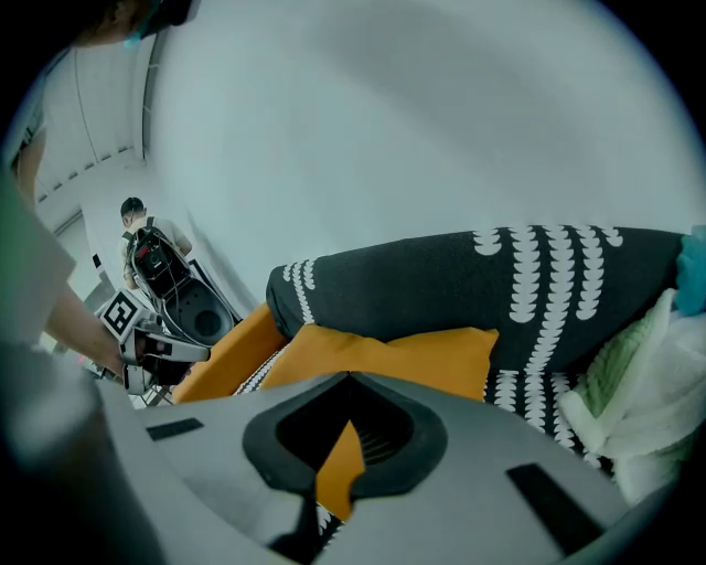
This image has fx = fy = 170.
The z-distance from the camera to the pillow near (x=414, y=354) is 24.8 cm.
The camera is separated from the spot at (x=230, y=169) by 48.2 cm.
The camera is separated from the spot at (x=260, y=179) by 44.5 cm.
The z-distance from the camera to the spot at (x=248, y=169) is 44.4 cm.
The straight-line distance between the pillow near (x=414, y=354) and the spot at (x=439, y=147) is 35.3 cm.
In this image, the depth of the spot at (x=439, y=147) is roughly 21.8 cm.
